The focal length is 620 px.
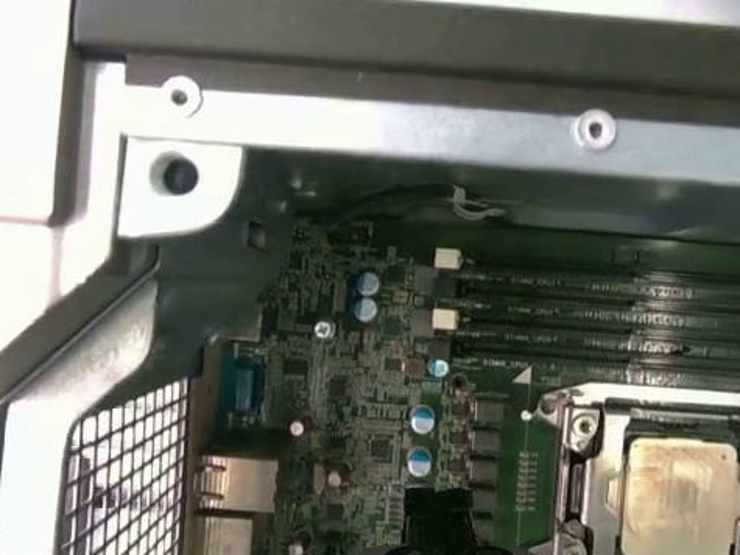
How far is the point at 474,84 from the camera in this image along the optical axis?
0.239 feet

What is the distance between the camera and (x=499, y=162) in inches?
2.88

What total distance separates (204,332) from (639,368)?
15.2cm

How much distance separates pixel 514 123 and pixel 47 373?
0.243 ft

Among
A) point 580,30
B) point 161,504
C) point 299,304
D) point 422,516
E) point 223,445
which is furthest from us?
point 299,304

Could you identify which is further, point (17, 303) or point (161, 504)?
point (161, 504)

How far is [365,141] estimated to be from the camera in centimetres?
7.4

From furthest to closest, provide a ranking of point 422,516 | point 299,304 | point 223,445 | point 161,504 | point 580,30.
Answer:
1. point 299,304
2. point 223,445
3. point 161,504
4. point 422,516
5. point 580,30

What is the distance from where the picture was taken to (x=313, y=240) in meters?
0.224

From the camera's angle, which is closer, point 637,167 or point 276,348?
point 637,167

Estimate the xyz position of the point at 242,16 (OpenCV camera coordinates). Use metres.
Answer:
(-0.015, -0.031, 0.073)

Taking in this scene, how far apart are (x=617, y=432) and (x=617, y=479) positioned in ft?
0.054

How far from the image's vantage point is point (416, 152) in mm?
74

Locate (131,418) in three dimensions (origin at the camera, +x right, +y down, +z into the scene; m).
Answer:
(-0.057, 0.034, 0.150)

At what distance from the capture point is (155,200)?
7.7 centimetres

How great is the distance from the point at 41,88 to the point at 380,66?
4.1 centimetres

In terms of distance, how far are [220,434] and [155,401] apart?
5.2cm

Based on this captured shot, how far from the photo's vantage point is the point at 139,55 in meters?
0.075

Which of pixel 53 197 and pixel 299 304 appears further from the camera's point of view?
pixel 299 304

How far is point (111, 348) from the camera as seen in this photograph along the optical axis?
9.1cm

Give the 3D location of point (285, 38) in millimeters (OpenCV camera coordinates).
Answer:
(-10, -28, 73)

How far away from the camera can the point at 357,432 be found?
222 mm
